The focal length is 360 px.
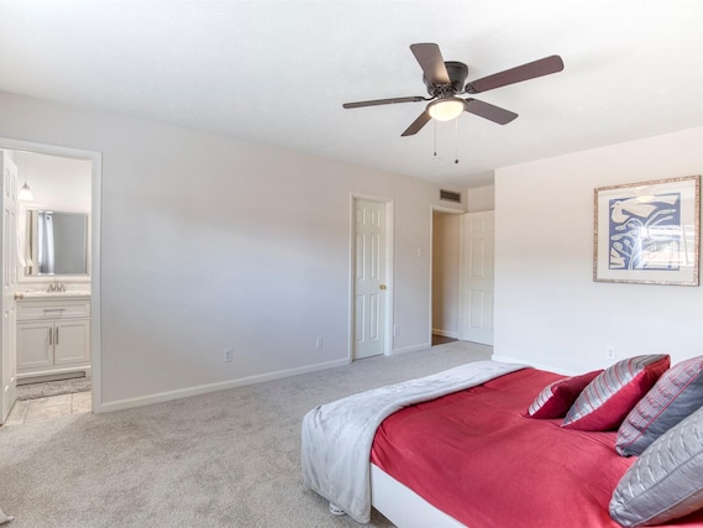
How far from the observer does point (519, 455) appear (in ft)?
4.33

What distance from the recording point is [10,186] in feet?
9.31

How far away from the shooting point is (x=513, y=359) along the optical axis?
4451 millimetres

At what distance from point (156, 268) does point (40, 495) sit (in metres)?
1.71

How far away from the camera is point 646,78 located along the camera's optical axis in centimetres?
239

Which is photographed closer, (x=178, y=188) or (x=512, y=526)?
(x=512, y=526)

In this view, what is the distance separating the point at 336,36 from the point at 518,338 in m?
3.86

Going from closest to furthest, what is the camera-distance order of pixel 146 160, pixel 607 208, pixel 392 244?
1. pixel 146 160
2. pixel 607 208
3. pixel 392 244

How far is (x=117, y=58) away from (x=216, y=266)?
180cm

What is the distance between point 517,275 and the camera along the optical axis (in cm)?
443

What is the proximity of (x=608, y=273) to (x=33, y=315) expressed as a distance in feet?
19.4

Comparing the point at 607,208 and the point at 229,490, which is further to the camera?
the point at 607,208

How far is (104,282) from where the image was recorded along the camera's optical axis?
287 centimetres

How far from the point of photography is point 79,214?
14.2 ft

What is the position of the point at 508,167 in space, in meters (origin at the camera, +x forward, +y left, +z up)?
(4.49, -1.91, 1.18)

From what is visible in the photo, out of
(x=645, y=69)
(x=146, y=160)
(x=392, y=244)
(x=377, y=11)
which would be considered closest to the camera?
(x=377, y=11)

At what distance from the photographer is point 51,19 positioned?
5.89 ft

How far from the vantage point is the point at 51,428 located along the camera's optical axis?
2582mm

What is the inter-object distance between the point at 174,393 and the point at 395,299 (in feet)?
9.30

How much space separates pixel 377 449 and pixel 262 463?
3.21 feet

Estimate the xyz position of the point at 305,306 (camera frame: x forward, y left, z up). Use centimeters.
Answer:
(401, 51, -47)

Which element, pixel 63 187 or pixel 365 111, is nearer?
pixel 365 111

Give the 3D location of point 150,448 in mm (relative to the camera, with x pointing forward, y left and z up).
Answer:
(2331, 1317, -1202)
